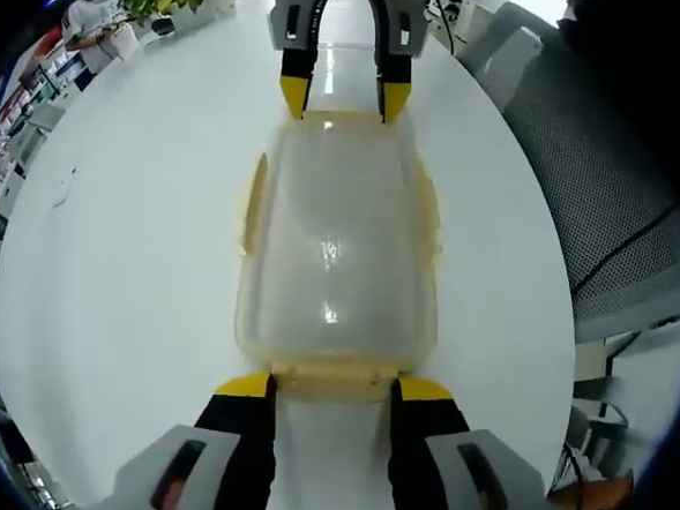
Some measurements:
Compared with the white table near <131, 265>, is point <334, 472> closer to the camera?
yes
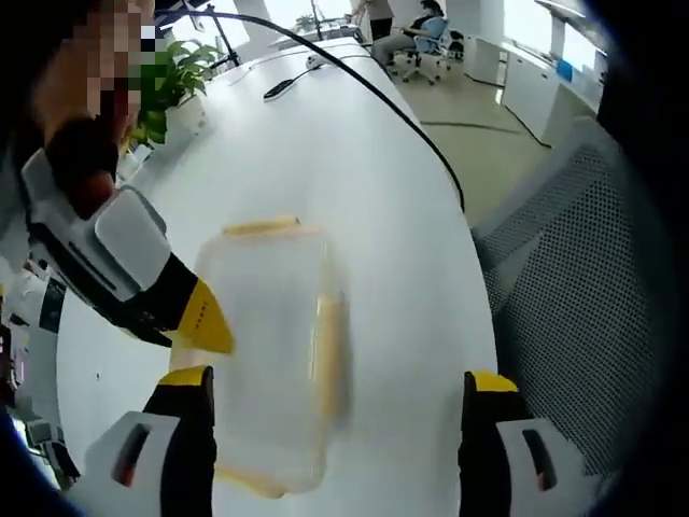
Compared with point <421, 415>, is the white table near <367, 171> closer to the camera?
no
